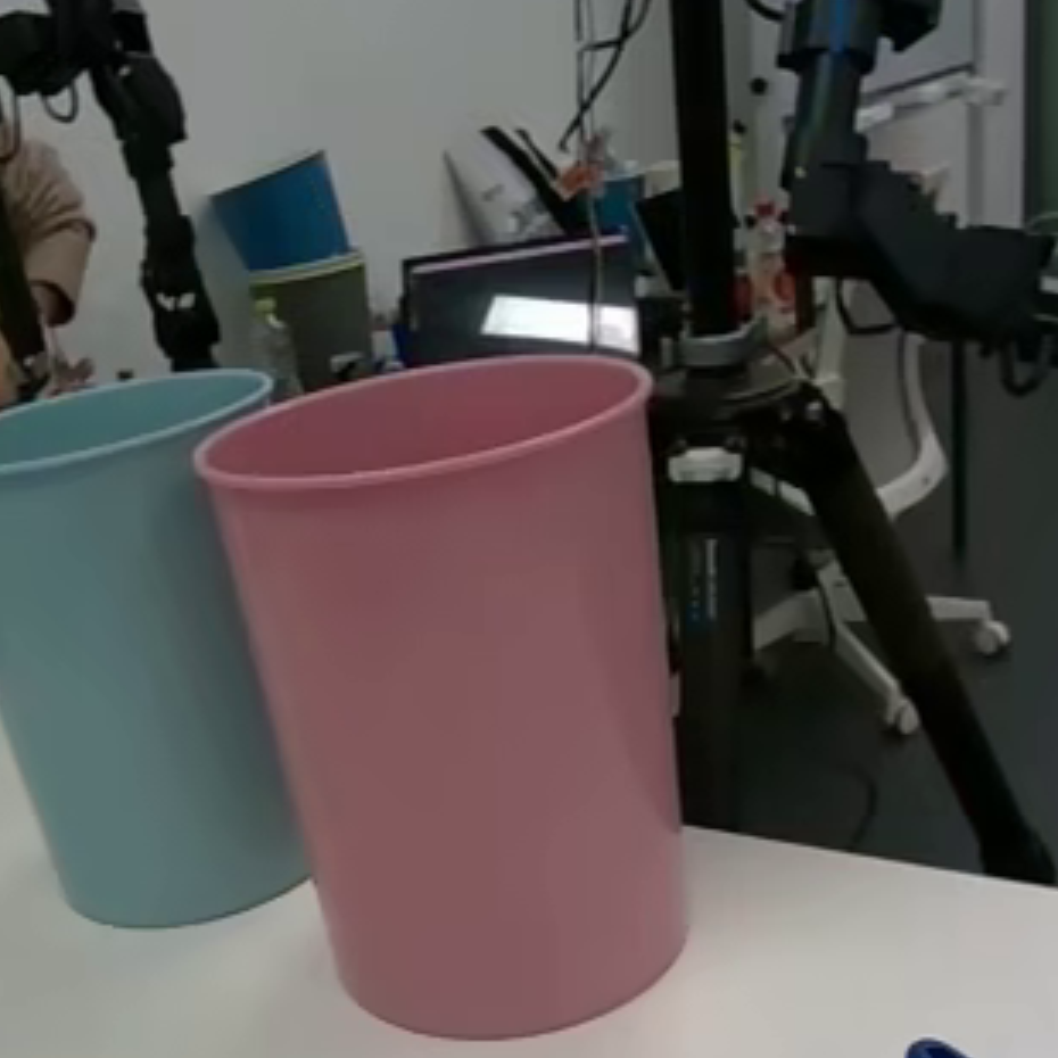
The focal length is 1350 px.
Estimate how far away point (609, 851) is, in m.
0.48
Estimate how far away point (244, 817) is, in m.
0.60
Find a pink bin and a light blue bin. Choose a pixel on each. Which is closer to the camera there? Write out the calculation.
Pink bin: at (462, 694), depth ≈ 43.8 cm
Light blue bin: at (107, 639), depth ≈ 55.0 cm
Depths: 43.8 < 55.0
Closer to the camera: pink bin
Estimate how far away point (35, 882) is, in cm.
66.6
